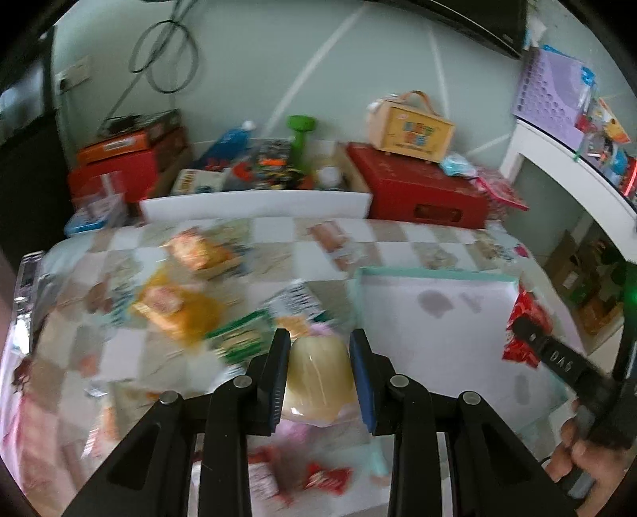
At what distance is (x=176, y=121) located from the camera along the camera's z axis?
47.5 cm

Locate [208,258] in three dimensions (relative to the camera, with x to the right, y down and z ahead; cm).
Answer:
(-12.4, -1.7, 26.0)

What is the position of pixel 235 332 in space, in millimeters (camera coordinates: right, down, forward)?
(-81, 58, 226)

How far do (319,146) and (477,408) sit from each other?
68.3cm

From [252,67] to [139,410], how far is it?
2.278 feet

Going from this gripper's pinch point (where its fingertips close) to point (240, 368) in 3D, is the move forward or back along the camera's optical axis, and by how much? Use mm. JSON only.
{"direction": "forward", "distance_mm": 49}

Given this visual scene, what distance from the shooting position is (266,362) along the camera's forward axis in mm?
89

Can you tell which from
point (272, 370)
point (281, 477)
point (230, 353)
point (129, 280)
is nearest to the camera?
point (272, 370)

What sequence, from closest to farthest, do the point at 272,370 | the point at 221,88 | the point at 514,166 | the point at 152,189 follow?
the point at 272,370
the point at 152,189
the point at 221,88
the point at 514,166

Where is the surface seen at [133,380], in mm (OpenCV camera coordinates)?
(-195, 113, 186)

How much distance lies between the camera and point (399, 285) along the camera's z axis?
1.031 ft

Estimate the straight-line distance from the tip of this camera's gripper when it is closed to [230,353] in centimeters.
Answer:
12.1

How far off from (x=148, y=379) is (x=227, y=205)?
0.29 metres

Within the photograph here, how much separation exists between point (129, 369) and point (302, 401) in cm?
22.7

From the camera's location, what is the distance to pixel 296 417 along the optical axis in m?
0.10

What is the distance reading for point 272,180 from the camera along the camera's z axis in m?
0.51

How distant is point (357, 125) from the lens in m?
0.58

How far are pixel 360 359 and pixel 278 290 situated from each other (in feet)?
0.70

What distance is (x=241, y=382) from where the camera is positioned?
2.95 inches

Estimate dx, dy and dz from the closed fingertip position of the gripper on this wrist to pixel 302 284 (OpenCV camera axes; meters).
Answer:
(-0.016, -0.022, 0.142)

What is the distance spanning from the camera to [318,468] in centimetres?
15.3

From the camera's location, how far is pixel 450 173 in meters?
0.55

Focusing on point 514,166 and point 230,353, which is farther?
point 514,166

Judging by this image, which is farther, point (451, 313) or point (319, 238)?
point (319, 238)

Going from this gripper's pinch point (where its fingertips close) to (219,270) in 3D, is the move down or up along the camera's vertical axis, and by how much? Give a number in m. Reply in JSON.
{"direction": "up", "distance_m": 0.039}

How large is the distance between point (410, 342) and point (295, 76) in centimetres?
63.2

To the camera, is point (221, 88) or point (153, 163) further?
point (221, 88)
